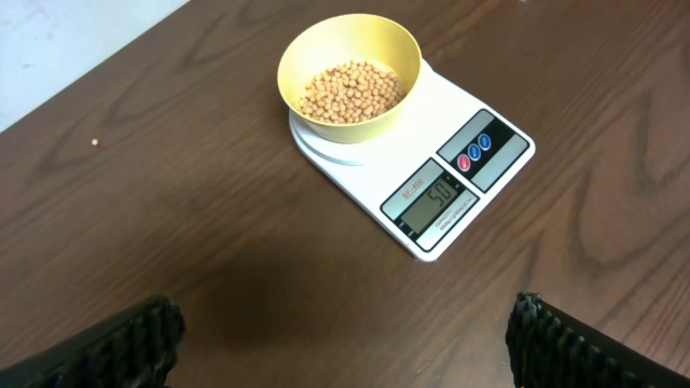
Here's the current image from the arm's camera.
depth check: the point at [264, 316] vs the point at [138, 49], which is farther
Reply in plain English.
The point at [138, 49], I'd say.
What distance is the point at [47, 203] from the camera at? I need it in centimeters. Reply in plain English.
Looks like 36.2 cm.
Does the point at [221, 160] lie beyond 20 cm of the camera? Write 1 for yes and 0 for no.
1
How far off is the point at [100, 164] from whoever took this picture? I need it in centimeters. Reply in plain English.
37.7 cm.
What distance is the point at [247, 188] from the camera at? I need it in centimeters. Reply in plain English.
It's 34.2 cm away.
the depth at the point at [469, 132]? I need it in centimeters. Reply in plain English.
Looks like 31.8 cm.
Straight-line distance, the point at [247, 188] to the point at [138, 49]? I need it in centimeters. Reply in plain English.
Best guess: 27.8 cm.
